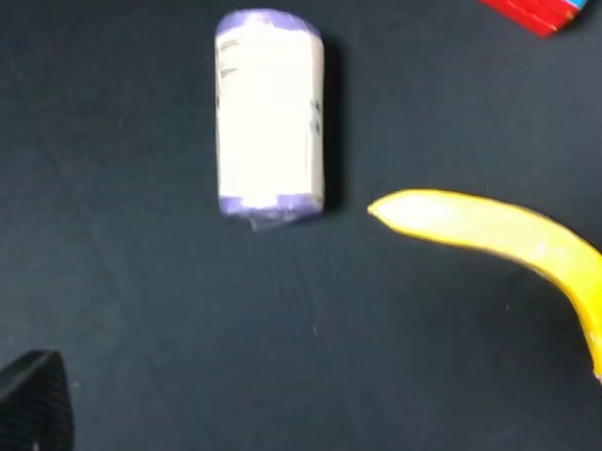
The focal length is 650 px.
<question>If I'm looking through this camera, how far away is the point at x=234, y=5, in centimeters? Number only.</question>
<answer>42.8</answer>
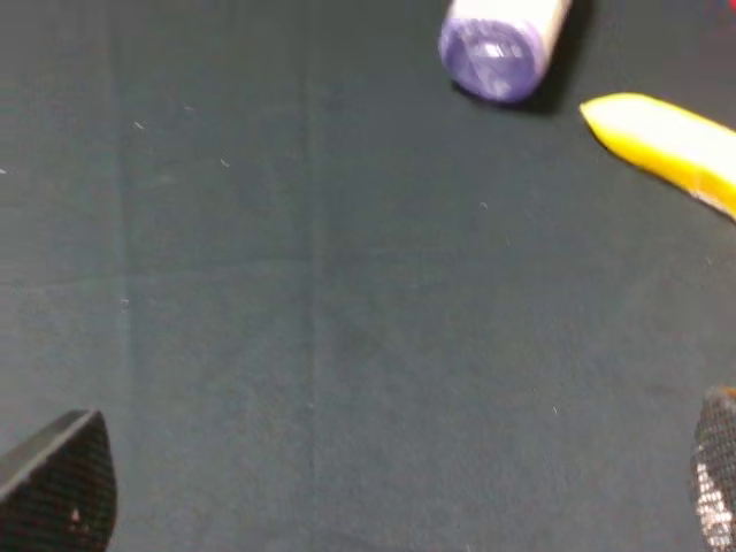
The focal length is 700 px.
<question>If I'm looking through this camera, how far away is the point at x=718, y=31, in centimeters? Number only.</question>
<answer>47.7</answer>
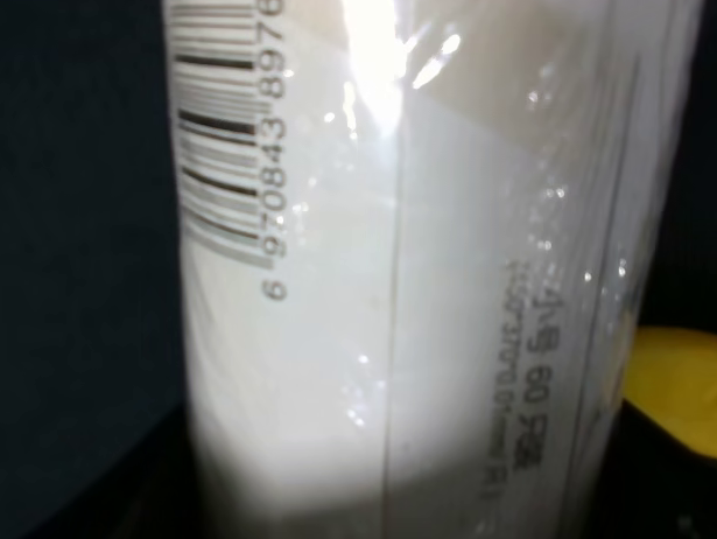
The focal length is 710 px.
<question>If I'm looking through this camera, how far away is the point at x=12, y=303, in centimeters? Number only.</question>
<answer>19.2</answer>
